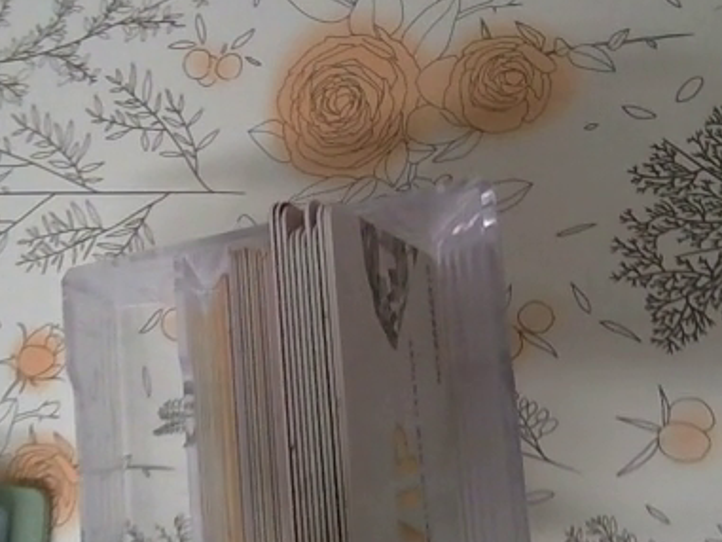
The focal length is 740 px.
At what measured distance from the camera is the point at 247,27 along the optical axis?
0.22 m

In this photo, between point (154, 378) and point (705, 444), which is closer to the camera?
point (705, 444)

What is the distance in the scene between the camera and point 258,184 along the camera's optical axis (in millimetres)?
210

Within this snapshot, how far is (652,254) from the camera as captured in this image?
18.1cm

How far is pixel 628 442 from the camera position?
175mm

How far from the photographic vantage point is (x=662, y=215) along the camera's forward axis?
0.597 ft

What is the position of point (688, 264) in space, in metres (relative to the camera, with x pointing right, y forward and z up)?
(0.077, 0.179, 0.001)

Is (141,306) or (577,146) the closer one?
(577,146)

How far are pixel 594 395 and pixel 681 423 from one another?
0.066 feet

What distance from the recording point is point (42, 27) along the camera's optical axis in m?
0.24

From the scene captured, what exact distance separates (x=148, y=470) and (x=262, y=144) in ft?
0.32

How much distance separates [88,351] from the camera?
0.21m

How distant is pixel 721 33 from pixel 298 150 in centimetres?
10.8

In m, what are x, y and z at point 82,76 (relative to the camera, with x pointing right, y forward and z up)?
(-0.087, 0.231, 0.061)

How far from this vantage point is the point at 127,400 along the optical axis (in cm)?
20.9

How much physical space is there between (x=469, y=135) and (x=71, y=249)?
12.2cm

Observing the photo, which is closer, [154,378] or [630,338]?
[630,338]
